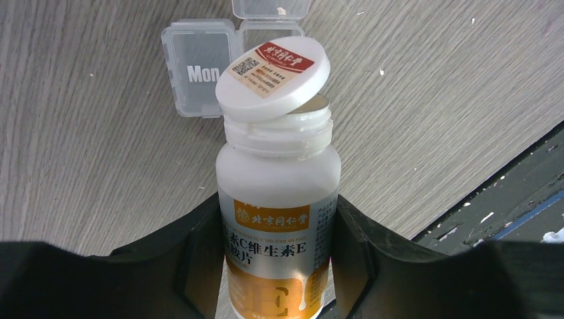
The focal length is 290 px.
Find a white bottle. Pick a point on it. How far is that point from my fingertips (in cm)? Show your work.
Where the fingertips would meet: pixel (275, 195), depth ≈ 14.9 cm
White bottle: pixel (278, 179), depth ≈ 9.4 cm
Forward = object depth - fingertip depth = 9.4 - 14.9 = -5.5 cm
Right of the fingertips ≈ 0.2 cm
Down from the fingertips ≈ -1.2 cm
Straight-line distance = √(forward² + right² + down²) = √((-5.5)² + 0.2² + (-1.2)²) = 5.6 cm
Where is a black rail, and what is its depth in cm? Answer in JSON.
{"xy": [505, 193], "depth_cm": 22.0}
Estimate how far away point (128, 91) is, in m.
0.14
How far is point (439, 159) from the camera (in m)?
0.19
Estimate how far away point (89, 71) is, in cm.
13.7
